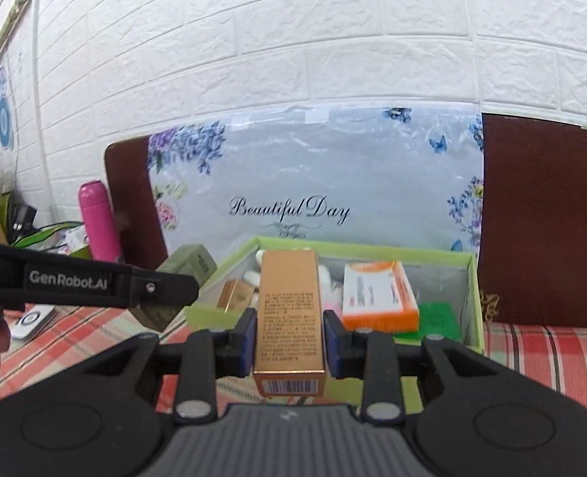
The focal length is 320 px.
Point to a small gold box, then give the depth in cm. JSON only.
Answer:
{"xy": [235, 295], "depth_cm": 34.5}

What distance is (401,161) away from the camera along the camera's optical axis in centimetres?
33.1

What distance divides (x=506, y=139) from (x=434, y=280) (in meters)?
0.18

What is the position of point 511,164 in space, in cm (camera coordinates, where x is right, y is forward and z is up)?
(23.1, 27.9, 7.8)

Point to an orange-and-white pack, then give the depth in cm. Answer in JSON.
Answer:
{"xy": [377, 291], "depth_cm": 29.7}

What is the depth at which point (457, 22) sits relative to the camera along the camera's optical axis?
0.864 ft

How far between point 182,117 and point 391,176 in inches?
12.97

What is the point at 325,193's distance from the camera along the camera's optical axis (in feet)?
1.25

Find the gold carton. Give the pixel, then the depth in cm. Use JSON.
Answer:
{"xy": [290, 321], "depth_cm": 12.8}

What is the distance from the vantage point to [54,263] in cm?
9.0

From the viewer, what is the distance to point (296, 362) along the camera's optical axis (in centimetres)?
11.2

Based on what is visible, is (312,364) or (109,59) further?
(109,59)

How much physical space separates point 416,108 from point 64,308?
2.002 feet

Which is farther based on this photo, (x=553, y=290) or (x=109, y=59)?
(x=109, y=59)

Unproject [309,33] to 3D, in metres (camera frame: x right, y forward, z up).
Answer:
(0.020, 0.339, 0.251)

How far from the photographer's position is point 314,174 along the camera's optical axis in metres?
0.38

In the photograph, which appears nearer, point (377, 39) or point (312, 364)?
point (312, 364)

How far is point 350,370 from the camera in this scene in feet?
0.30

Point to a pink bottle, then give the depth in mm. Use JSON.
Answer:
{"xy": [98, 221], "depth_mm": 530}

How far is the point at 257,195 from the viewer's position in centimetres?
42.4

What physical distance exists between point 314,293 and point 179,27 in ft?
1.58
